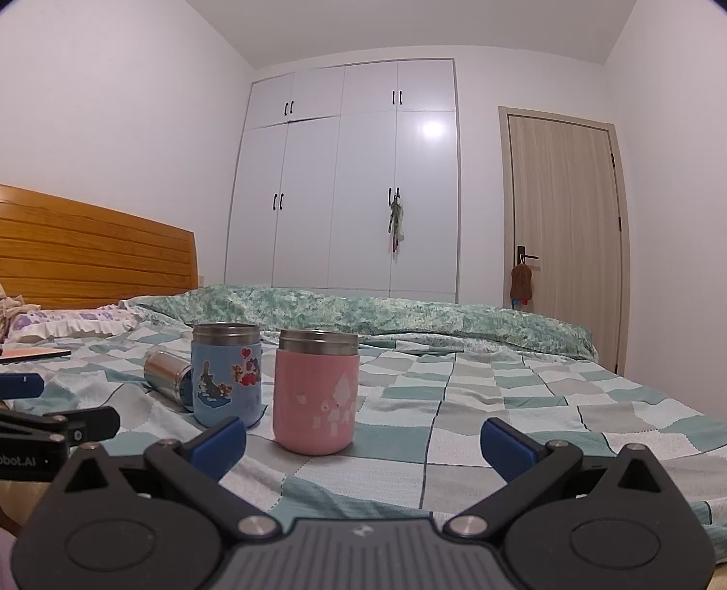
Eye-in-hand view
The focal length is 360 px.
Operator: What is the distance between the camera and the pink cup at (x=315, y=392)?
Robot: 30.4 cm
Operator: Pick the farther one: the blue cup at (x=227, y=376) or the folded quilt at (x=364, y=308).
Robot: the folded quilt
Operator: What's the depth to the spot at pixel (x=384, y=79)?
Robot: 242.2 cm
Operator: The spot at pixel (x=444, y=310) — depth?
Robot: 114.7 cm
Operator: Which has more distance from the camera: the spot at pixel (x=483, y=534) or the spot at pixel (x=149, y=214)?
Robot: the spot at pixel (x=149, y=214)
